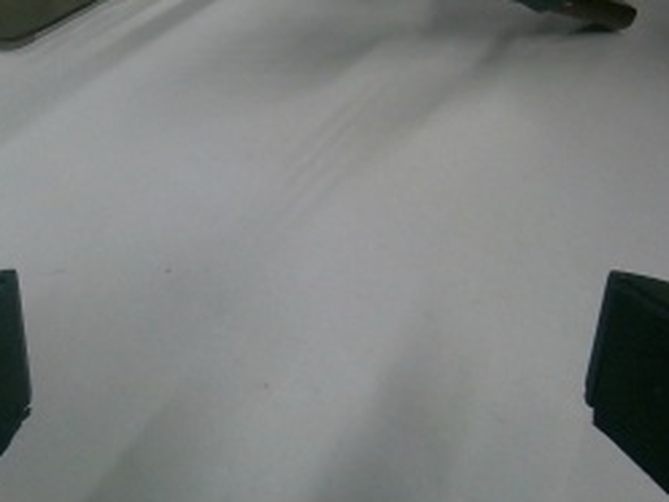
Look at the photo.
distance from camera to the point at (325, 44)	231 millimeters
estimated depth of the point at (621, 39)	290 millimeters
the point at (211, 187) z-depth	169 millimeters
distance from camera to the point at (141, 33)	208 millimeters
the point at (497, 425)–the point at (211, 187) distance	99 millimeters
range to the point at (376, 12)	256 millimeters
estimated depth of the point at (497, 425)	145 millimeters
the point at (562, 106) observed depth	241 millimeters
